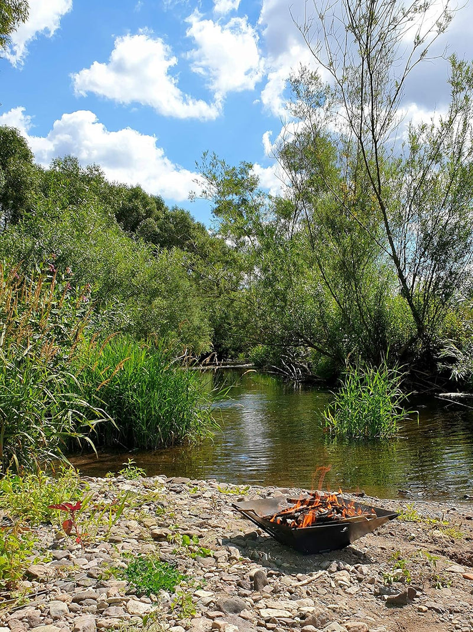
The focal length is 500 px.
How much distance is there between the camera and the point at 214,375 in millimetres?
25500

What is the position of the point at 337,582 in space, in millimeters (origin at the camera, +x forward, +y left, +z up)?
(3232, -657, -1725)

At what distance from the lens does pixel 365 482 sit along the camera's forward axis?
6.67 m

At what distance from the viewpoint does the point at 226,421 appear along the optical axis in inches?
452

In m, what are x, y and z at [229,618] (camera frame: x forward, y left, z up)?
(2.66, 0.04, -1.61)

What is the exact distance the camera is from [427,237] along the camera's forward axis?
46.4 ft

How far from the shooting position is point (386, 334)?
50.5 ft

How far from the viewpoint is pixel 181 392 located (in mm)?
8625

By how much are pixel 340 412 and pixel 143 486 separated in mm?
5305

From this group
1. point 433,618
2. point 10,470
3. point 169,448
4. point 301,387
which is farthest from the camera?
point 301,387

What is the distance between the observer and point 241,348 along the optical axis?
20.9 metres

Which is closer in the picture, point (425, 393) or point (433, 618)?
point (433, 618)

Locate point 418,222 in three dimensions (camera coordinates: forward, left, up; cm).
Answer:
(1427, -522, 268)

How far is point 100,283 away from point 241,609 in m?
13.4

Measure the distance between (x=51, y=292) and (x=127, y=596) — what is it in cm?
297

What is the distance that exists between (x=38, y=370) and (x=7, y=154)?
29.8 m

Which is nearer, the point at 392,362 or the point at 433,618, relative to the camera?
the point at 433,618

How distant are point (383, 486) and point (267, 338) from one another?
1182 centimetres

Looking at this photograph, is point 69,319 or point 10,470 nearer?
point 10,470

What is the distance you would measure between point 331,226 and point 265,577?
1299 cm

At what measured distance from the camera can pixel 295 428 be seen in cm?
1049

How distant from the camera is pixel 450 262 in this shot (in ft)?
46.4

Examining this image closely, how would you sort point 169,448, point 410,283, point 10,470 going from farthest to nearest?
point 410,283 → point 169,448 → point 10,470
